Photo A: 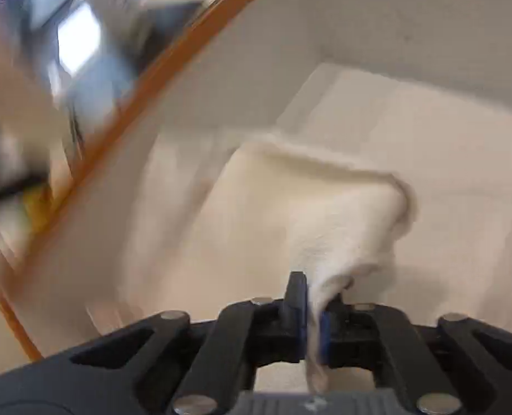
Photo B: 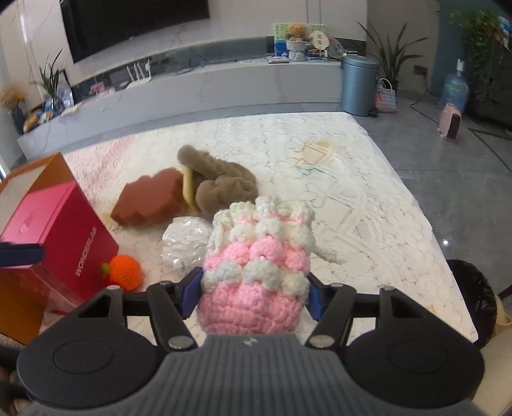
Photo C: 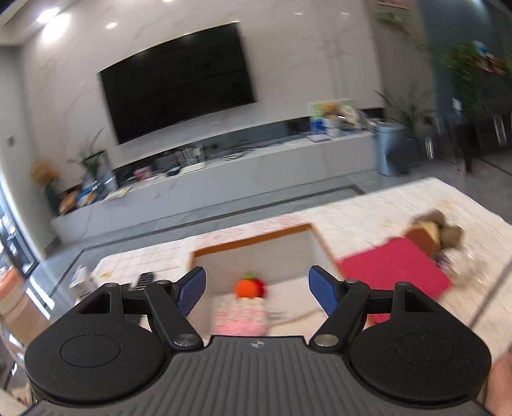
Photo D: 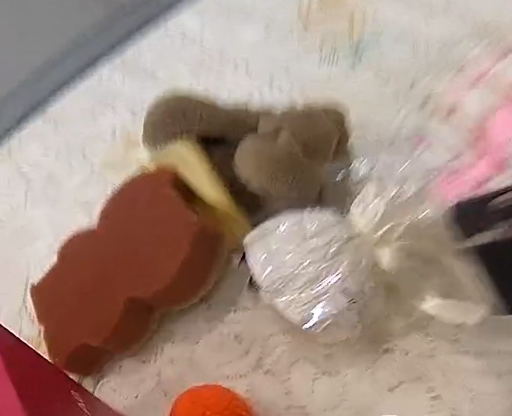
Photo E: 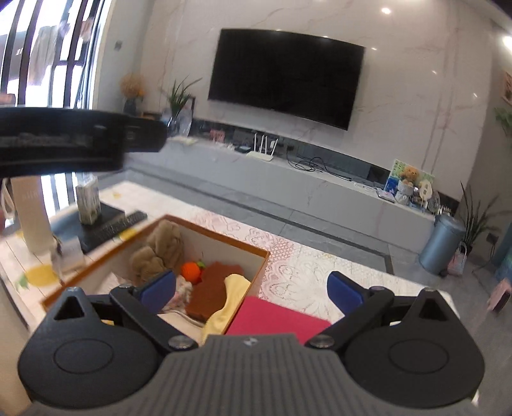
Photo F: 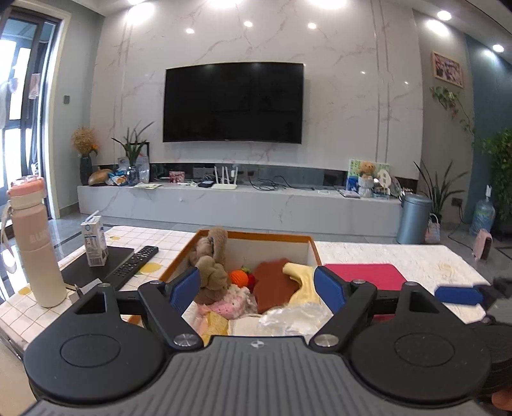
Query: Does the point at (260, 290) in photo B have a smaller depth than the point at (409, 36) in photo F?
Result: Yes.
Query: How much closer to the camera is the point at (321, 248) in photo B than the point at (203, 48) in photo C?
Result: 45.0 inches.
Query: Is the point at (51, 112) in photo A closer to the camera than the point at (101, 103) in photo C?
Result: Yes.
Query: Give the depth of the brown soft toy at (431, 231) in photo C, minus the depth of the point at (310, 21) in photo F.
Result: -46.3 inches.
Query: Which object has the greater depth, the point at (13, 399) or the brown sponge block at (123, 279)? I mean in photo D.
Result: The brown sponge block at (123, 279).
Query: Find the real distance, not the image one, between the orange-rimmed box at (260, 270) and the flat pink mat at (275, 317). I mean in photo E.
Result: 3.7 inches.
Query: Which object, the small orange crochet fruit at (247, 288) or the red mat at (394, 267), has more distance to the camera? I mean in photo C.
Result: The small orange crochet fruit.
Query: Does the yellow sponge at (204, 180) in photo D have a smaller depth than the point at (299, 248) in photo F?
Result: Yes.
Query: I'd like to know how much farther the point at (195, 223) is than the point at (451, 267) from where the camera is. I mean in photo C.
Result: 53.3 inches.
